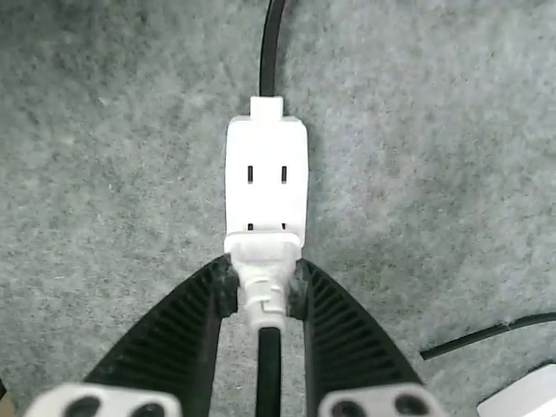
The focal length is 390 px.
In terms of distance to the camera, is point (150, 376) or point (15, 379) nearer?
point (150, 376)

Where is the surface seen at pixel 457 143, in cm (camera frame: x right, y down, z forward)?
(6.9, -2.6, 15.8)

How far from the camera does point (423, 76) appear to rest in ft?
0.484

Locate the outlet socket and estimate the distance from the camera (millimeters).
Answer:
(265,183), 140 millimeters

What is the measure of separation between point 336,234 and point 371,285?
32mm

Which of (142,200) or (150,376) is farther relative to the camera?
(142,200)

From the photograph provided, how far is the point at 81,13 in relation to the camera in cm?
13.2

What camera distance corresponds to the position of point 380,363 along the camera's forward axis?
8.6 cm

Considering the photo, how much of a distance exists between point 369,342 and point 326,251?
0.083 meters

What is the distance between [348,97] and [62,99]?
0.345 feet

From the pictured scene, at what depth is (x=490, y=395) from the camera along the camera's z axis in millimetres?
215

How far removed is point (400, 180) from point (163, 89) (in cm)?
9.9

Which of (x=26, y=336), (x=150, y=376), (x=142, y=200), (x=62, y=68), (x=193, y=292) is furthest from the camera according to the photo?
(x=26, y=336)

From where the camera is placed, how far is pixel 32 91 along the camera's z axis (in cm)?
14.1

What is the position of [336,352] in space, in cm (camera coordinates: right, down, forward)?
(1.2, 3.3, 9.0)

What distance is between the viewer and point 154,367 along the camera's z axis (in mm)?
83

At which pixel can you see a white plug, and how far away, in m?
(260, 277), 0.119 m

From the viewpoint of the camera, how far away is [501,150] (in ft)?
0.528

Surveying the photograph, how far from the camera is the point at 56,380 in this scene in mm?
191
